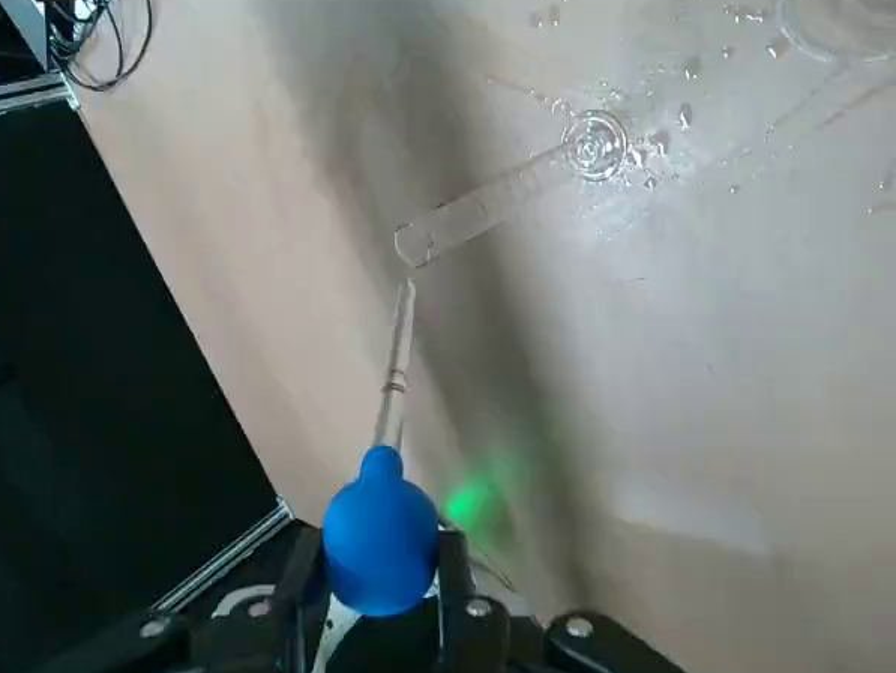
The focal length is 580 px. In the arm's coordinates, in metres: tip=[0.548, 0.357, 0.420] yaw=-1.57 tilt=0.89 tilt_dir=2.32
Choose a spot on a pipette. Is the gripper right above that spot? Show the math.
Pipette: at (386, 493)
Spot straight below the gripper: (817, 146)
Offset right in the picture ~ -0.002 m
Offset up in the picture ~ 0.023 m (measured parallel to the ground, though from here the point appears below the landing spot)
Picture right, in the arm's axes = (cos(yaw), sin(yaw)) = (cos(-1.57), sin(-1.57)) = (0.001, -1.000)
Picture up, in the arm's axes = (-sin(yaw), cos(yaw)) = (1.000, 0.001)
Move = offset right * picture right + offset up * picture up = -0.002 * (0.001, -1.000) + 0.023 * (1.000, 0.001) = (0.023, 0.002) m
Goal = tip + move = (0.548, 0.357) + (0.023, 0.002) = (0.571, 0.359) m
Distance to move = sqrt(0.023**2 + 0.002**2) = 0.023 m
Lined up (within 0.02 m)? 0.023 >= 0.02, so no
